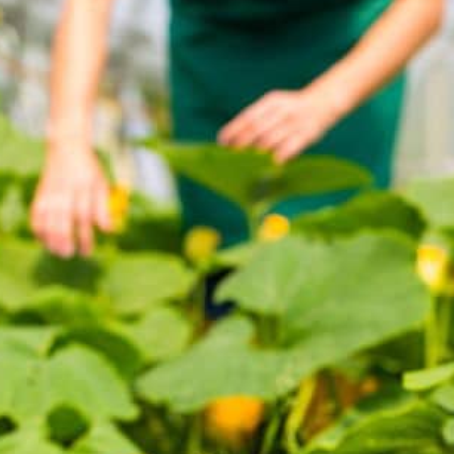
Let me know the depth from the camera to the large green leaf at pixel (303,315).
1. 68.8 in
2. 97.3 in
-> 1
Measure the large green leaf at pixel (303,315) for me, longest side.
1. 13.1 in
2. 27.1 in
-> 1
